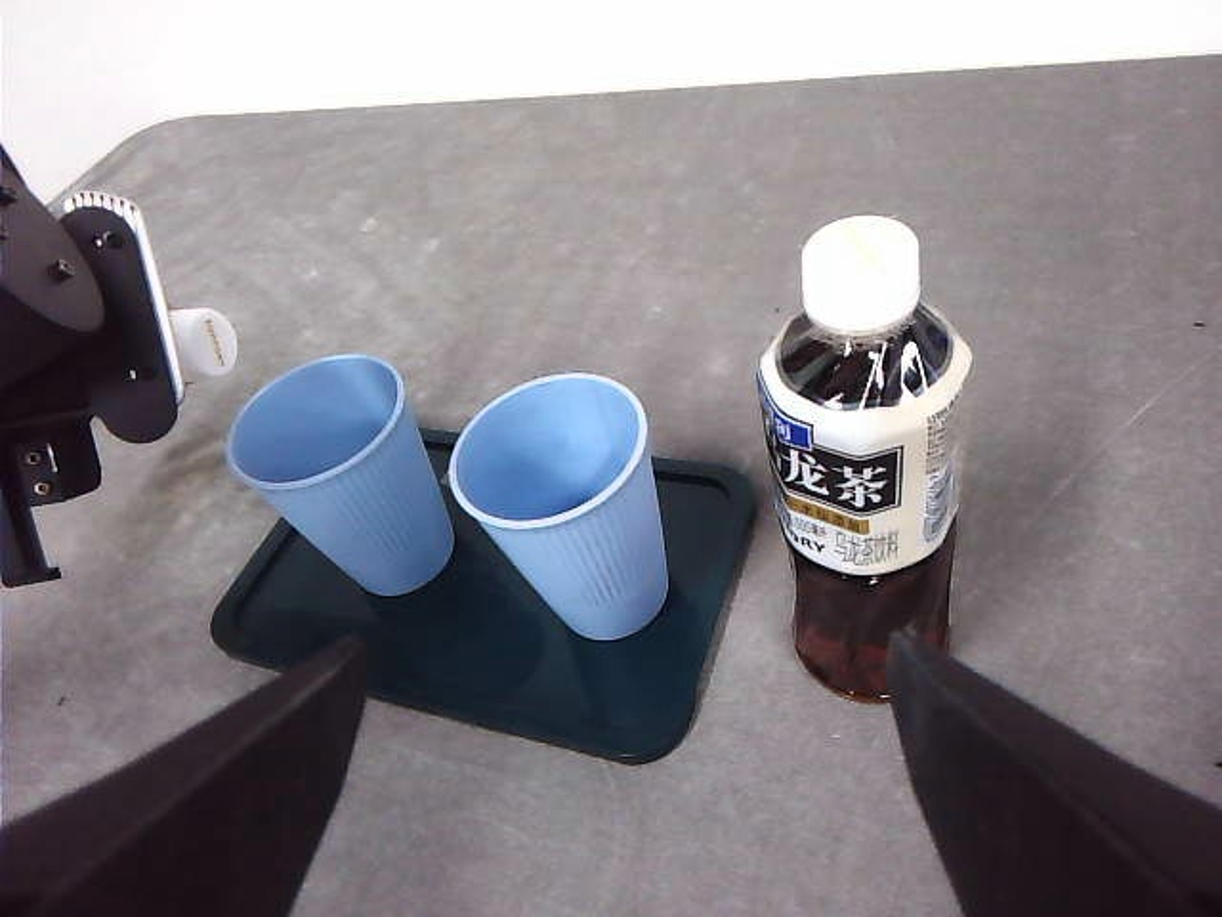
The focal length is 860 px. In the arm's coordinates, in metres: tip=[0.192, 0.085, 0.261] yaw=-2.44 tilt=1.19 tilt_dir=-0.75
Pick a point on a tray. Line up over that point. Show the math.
Tray: pixel (669, 671)
Where the gripper would land: below the picture
Error right in the picture: about -0.043 m
Error up in the picture: about 0.138 m
Picture right, in the arm's axes = (cos(yaw), sin(yaw)) = (cos(-2.44), sin(-2.44)) = (-0.764, -0.645)
Picture up, in the arm's axes = (-sin(yaw), cos(yaw)) = (0.645, -0.764)
Move = error right * picture right + error up * picture up = -0.043 * (-0.764, -0.645) + 0.138 * (0.645, -0.764) = (0.122, -0.078) m
Target = tip + move = (0.192, 0.085) + (0.122, -0.078) = (0.314, 0.007) m
Distance to move = sqrt(0.122^2 + (-0.078)^2) = 0.145 m
Lined up before moving (within 0.02 m)? 0.145 >= 0.02, so no
